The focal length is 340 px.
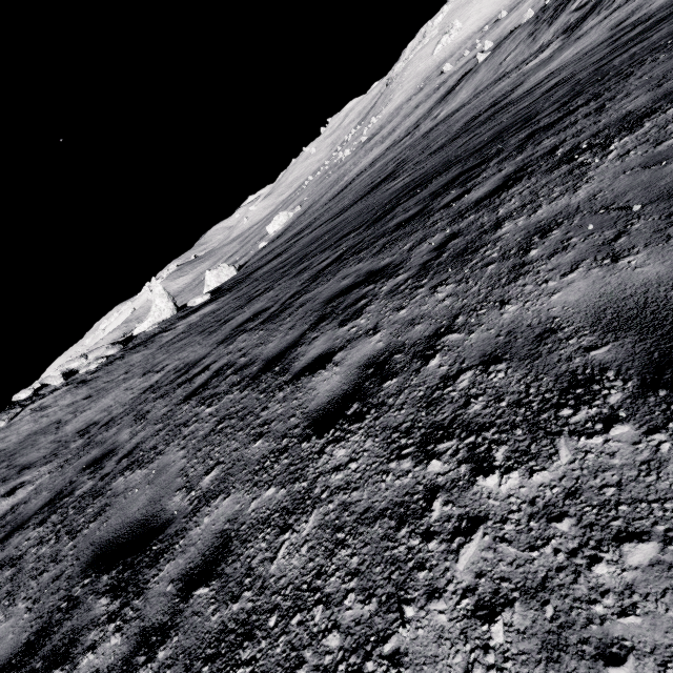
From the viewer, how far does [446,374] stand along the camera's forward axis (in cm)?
226

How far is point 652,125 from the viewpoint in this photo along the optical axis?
3.44 metres

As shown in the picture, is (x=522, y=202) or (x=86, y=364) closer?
(x=522, y=202)

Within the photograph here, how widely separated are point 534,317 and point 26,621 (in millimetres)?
5088

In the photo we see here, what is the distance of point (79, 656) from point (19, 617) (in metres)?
1.75

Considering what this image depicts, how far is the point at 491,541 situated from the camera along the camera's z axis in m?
1.33

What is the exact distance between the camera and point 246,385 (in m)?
4.56

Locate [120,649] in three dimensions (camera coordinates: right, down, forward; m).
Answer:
(-1.36, 1.96, 2.11)

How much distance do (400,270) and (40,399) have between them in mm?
20640

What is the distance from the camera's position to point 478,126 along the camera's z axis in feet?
46.3

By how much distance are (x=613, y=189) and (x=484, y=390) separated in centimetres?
234

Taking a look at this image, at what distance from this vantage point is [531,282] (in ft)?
8.16

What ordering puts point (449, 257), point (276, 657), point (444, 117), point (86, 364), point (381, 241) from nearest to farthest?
point (276, 657) → point (449, 257) → point (381, 241) → point (86, 364) → point (444, 117)

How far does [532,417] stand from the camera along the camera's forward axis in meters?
1.64

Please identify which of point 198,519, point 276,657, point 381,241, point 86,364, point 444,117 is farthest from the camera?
point 444,117

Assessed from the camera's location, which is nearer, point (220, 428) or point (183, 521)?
point (183, 521)

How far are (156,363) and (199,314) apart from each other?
19.3 feet

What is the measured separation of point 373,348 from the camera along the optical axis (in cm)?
317

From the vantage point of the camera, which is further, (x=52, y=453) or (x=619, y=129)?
(x=52, y=453)

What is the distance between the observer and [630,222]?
7.71 feet

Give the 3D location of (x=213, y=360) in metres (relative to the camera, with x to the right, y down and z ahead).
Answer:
(-2.57, 0.50, 7.05)

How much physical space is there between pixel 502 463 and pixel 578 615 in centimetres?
59

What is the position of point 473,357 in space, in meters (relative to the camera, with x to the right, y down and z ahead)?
(0.91, 0.14, 2.24)
